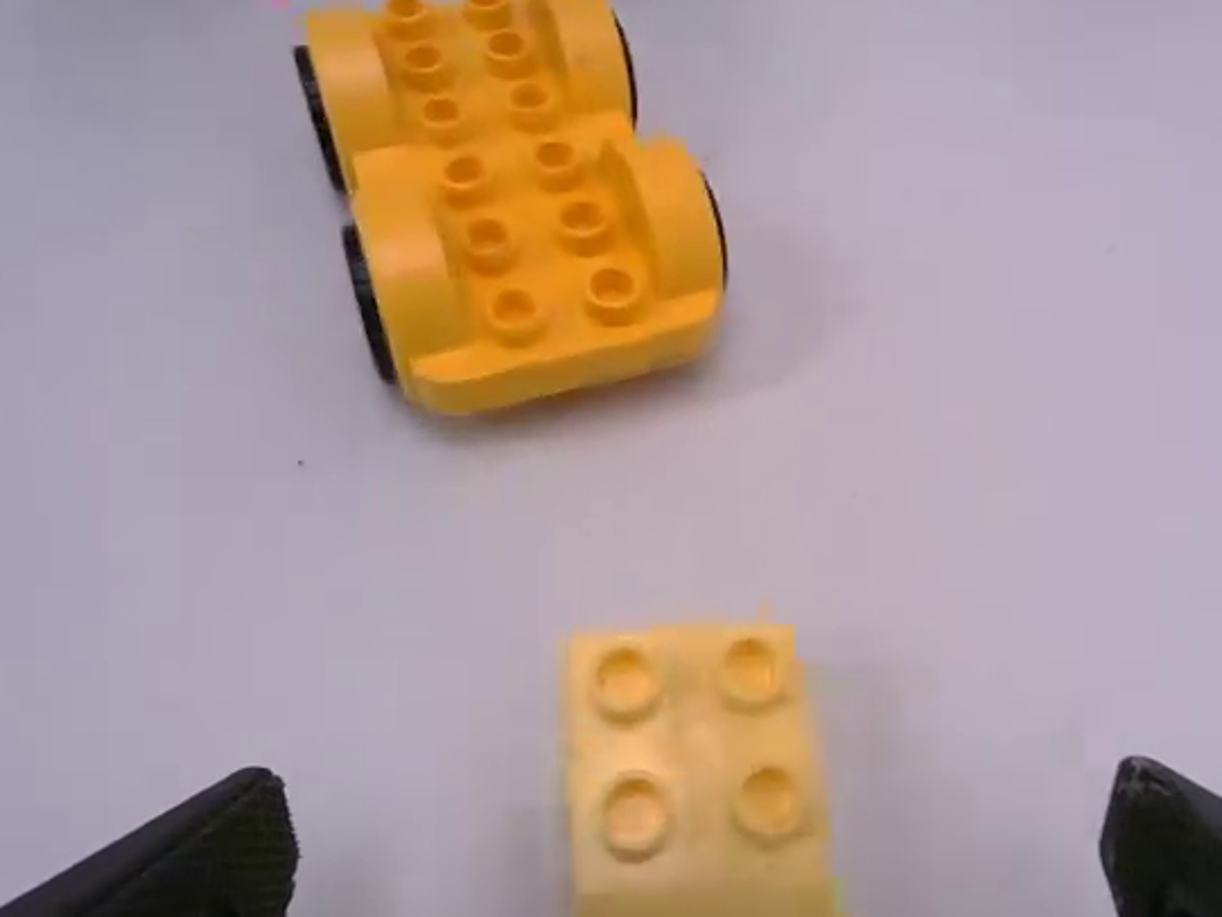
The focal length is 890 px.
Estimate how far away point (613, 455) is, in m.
0.156
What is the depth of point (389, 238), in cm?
13.5
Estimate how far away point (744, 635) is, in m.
0.114
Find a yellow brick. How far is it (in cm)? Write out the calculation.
Pixel: (699, 821)
Opposite edges: (567, 830), (829, 818)
Size in pixels = sqrt((829 - 567)**2 + (830 - 818)**2) = 262 px
Actual size ~ 3.1 cm
Distance = focal length * actual size / size in pixels = 890 * 3.1 / 262 = 10.5 cm
